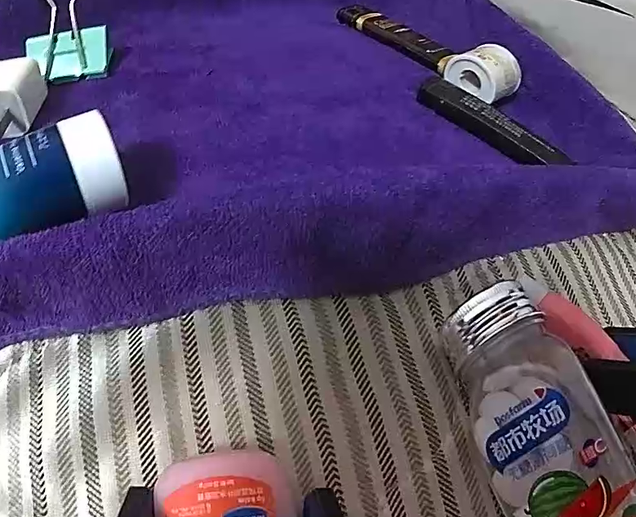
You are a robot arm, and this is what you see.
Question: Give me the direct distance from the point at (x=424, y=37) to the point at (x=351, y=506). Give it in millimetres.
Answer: 246 mm

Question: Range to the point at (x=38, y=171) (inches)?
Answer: 5.1 in

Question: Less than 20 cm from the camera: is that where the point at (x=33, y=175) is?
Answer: yes

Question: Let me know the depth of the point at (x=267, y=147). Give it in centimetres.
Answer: 19.5 cm

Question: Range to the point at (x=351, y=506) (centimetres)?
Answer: 11.9 cm

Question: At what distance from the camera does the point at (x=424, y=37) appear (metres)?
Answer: 0.264 m

